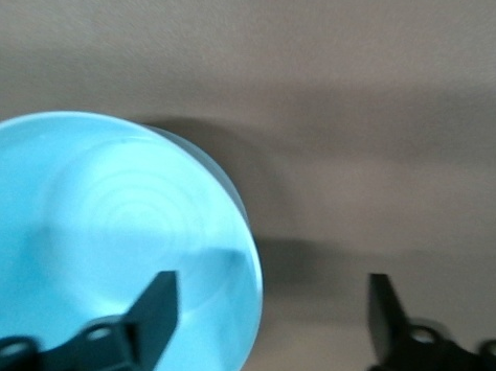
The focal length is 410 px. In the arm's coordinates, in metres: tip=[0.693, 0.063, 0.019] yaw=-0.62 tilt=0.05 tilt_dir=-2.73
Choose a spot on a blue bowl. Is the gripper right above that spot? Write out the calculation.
Blue bowl: at (87, 203)
Spot straight below the gripper: (279, 269)
Gap right in the image ≈ -0.079 m
Gap up in the image ≈ 0.033 m
Image right, in the arm's axes = (cos(yaw), sin(yaw)) = (cos(-0.62), sin(-0.62)) = (0.814, -0.581)
Image up, in the arm's axes = (-sin(yaw), cos(yaw)) = (0.581, 0.814)
Move = gap right * image right + gap up * image up = -0.079 * (0.814, -0.581) + 0.033 * (0.581, 0.814) = (-0.045, 0.073) m
Target = tip + move = (0.693, 0.063) + (-0.045, 0.073) = (0.648, 0.136) m
Distance to move = sqrt((-0.045)^2 + 0.073^2) = 0.086 m
Lined up (within 0.02 m)? 0.086 >= 0.02, so no
